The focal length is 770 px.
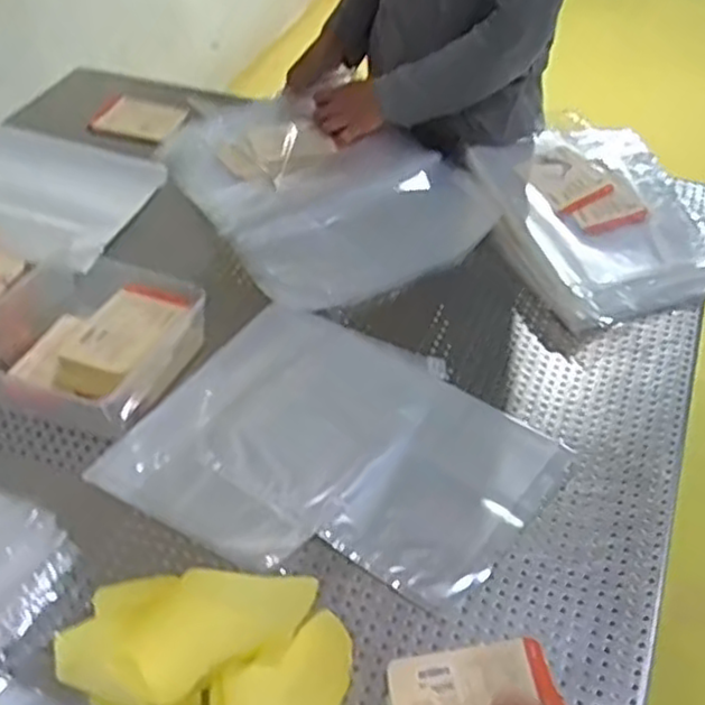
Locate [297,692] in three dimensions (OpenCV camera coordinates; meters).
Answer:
(-0.044, 0.276, 0.603)

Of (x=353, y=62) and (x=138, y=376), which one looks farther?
(x=353, y=62)

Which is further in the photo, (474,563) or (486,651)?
(474,563)

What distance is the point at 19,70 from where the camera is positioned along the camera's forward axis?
215.0cm

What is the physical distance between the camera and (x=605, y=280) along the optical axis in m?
0.917

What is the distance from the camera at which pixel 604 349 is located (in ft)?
2.862

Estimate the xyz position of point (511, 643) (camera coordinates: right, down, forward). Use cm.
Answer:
(13.3, 24.3, 60.6)

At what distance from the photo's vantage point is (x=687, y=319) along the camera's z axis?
0.889m

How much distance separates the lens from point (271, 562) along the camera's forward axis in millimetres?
688

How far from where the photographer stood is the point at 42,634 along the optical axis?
0.644m

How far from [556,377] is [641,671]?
0.356 m

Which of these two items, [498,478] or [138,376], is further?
[138,376]

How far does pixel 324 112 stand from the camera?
1.216 meters

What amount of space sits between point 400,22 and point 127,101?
1.401 ft

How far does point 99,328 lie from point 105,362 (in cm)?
5.7

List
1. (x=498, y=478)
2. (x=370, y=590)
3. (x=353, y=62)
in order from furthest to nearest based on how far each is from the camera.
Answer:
1. (x=353, y=62)
2. (x=498, y=478)
3. (x=370, y=590)

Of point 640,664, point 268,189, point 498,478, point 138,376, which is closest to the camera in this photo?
point 640,664

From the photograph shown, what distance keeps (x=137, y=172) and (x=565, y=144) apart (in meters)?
0.594

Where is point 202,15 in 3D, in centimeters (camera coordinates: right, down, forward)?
(-45.9, -106.0, 270.6)

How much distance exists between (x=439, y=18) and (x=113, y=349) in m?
0.691

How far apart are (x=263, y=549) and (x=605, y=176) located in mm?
663

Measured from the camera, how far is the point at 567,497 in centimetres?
71.8

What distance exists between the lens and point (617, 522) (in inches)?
27.24
